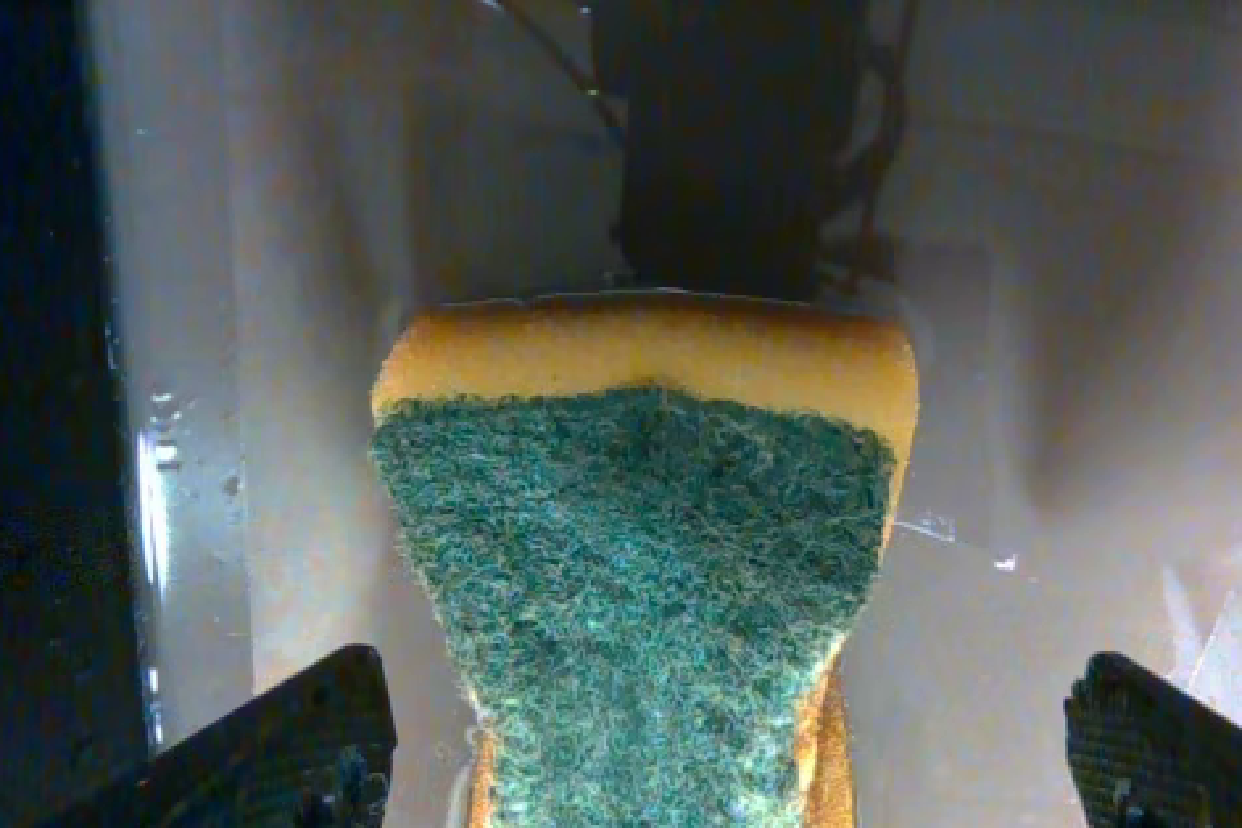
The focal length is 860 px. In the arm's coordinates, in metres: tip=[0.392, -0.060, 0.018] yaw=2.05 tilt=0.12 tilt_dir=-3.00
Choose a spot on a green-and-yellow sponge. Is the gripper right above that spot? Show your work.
Green-and-yellow sponge: at (634, 549)
Where the gripper would land: (724, 695)
Gap right in the picture: about -0.009 m
Gap up in the picture: about 0.022 m
Picture right, in the arm's axes = (cos(yaw), sin(yaw)) = (cos(2.05), sin(2.05)) = (-0.461, 0.887)
Picture up, in the arm's axes = (-sin(yaw), cos(yaw)) = (-0.887, -0.461)
Move = gap right * picture right + gap up * picture up = -0.009 * (-0.461, 0.887) + 0.022 * (-0.887, -0.461) = (-0.015, -0.018) m
New position = tip + move = (0.392, -0.060) + (-0.015, -0.018) = (0.377, -0.078) m
Distance to move = sqrt((-0.015)^2 + (-0.018)^2) = 0.023 m
Lined up (within 0.02 m)? 0.023 >= 0.02, so no
